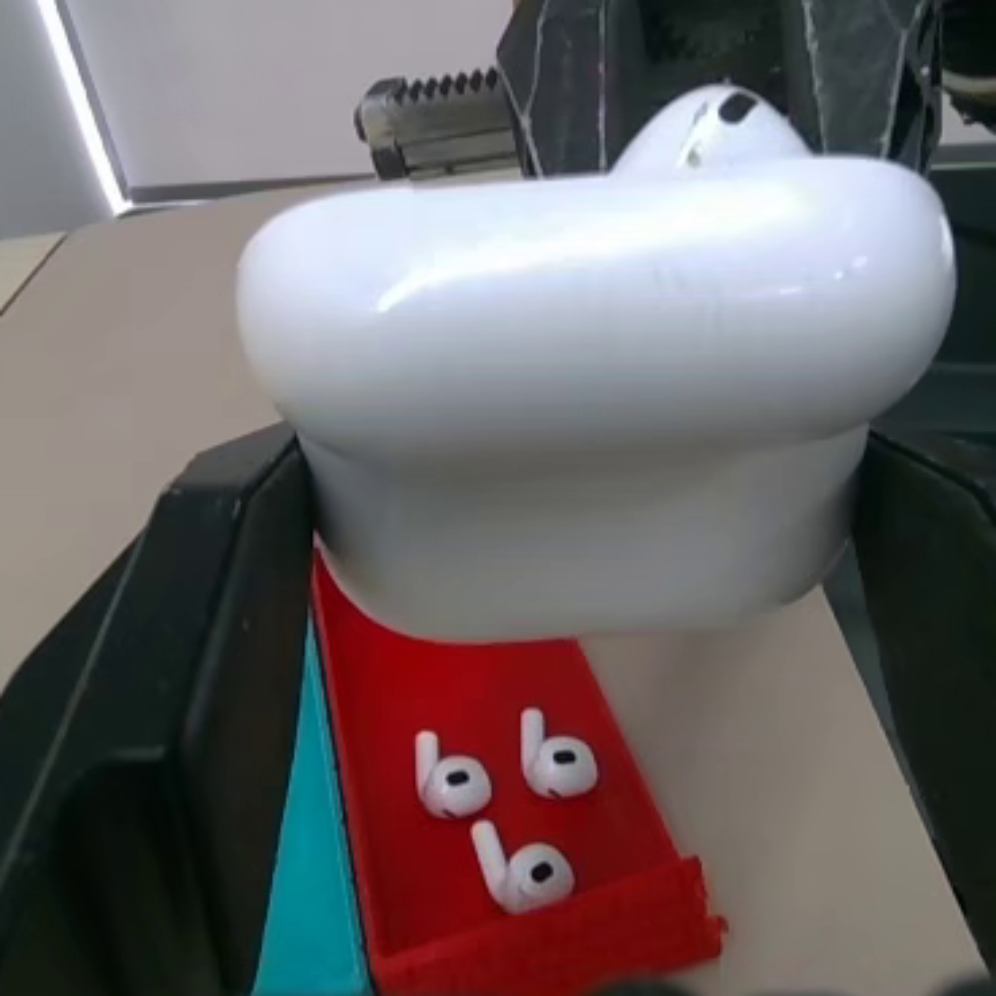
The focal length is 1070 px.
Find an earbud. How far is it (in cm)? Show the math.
Pixel: (527, 881)
Opposite edges: (484, 872), (553, 849)
Span in pixels = sqrt((553 - 484)^2 + (872 - 849)^2) = 73 px
Actual span: about 1.7 cm
Depth = focal length * actual span / span in pixels = 1070 * 1.7 / 73 = 24.9 cm
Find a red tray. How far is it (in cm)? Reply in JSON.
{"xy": [635, 916], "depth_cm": 21.3}
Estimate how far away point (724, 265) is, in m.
0.074
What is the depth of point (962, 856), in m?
0.075
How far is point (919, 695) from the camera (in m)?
0.082
